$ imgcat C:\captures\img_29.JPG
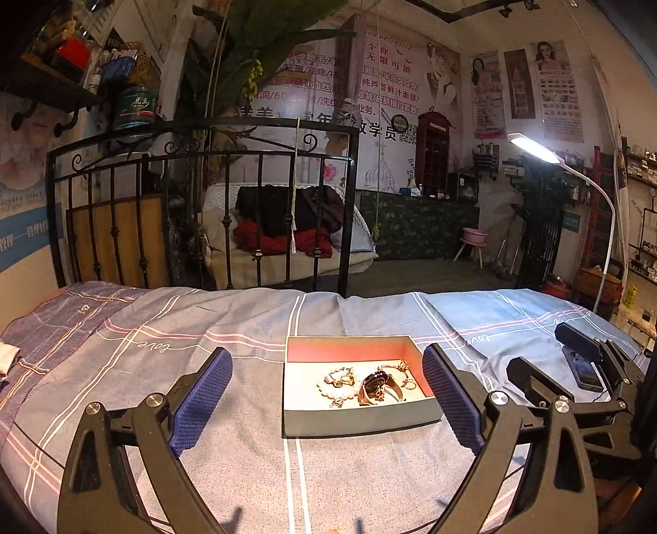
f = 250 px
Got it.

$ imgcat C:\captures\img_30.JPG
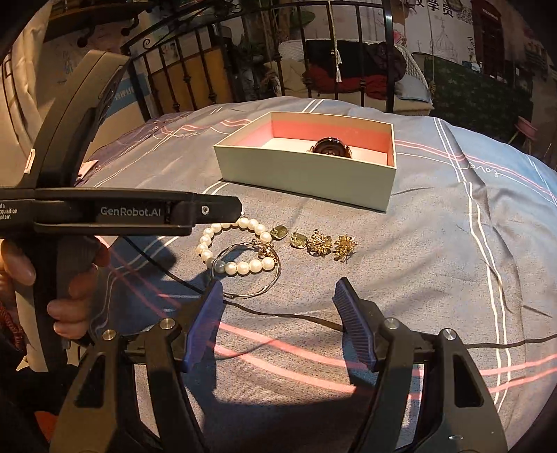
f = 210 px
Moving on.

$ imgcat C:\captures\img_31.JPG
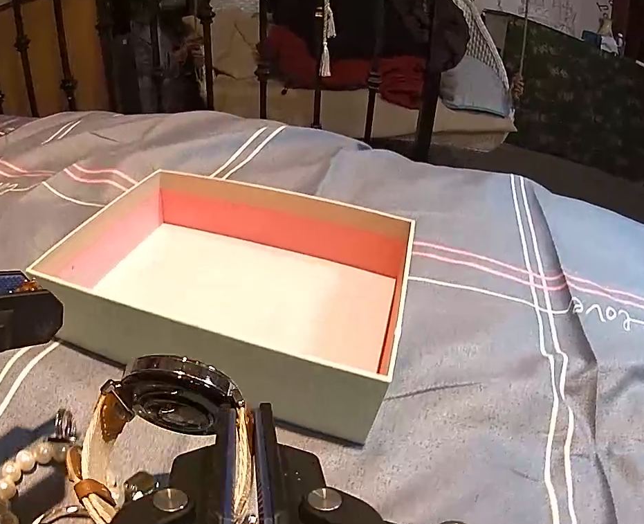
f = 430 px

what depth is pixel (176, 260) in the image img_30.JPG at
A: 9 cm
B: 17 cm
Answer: B
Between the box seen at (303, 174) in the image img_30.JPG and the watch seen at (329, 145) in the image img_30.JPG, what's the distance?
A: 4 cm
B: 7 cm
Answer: B
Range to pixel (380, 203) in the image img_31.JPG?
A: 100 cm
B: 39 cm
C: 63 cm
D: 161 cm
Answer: B
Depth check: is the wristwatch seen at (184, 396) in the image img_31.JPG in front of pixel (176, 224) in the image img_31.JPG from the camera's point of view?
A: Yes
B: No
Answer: A
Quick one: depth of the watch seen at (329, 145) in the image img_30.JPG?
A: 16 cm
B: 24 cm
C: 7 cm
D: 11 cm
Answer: B
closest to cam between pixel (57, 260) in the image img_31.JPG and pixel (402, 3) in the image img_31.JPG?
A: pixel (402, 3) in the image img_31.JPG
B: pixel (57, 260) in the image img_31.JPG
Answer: B
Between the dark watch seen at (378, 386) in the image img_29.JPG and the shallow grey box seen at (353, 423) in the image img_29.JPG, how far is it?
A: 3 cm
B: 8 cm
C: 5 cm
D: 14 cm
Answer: B
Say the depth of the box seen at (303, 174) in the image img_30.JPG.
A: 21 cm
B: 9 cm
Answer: A
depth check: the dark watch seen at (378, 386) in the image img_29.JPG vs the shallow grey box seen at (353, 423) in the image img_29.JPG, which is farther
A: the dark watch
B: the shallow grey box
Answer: A
